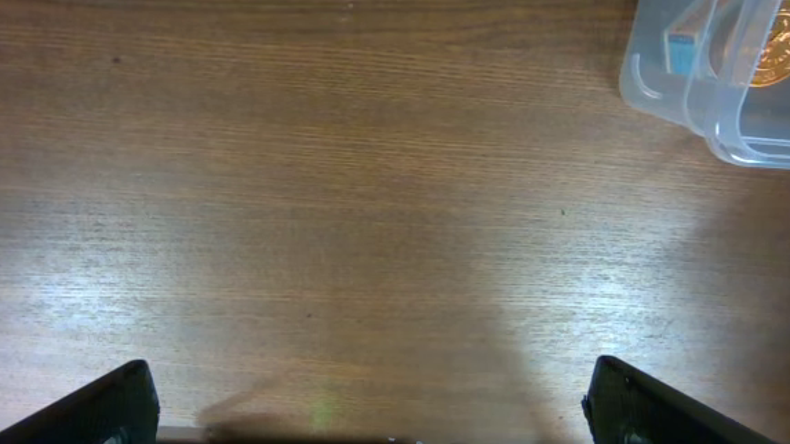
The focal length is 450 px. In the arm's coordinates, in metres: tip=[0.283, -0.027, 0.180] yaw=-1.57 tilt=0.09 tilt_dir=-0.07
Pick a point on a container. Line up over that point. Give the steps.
Container: at (720, 64)
Spot straight below the gripper: (374, 167)
Error right in the image ≈ 0.128 m
Error up in the image ≈ 0.064 m
Image right, in the arm's axes = (cos(yaw), sin(yaw)) = (cos(-1.57), sin(-1.57)) = (0.001, -1.000)
Image up, in the arm's axes = (-sin(yaw), cos(yaw)) = (1.000, 0.001)
Move = error right · image right + error up · image up = 0.128 · (0.001, -1.000) + 0.064 · (1.000, 0.001) = (0.064, -0.128) m
Target = tip + move = (0.283, -0.027) + (0.064, -0.128) = (0.347, -0.155) m
Length of the move = √(0.064² + (-0.128)²) = 0.143 m
Lined up already (within 0.02 m)? 0.143 ≥ 0.02, so no
